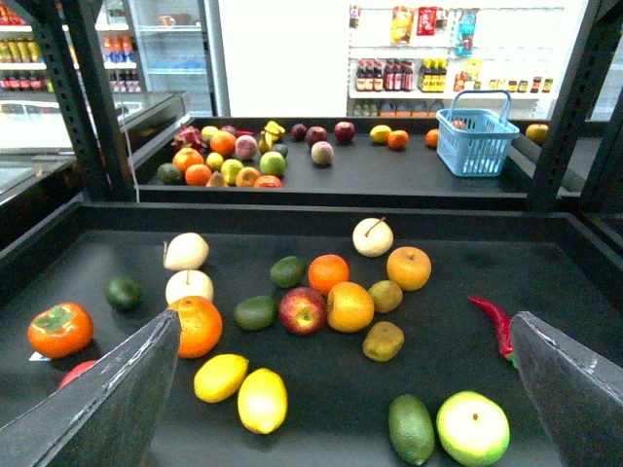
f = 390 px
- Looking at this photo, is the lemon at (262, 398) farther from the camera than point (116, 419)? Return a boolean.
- True
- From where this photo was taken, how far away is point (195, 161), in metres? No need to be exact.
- Approximately 1.31 metres
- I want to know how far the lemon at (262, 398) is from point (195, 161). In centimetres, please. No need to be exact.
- Approximately 99 centimetres
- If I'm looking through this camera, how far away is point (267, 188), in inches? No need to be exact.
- Approximately 42 inches
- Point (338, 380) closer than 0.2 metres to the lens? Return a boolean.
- False
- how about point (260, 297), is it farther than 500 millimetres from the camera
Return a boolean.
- True
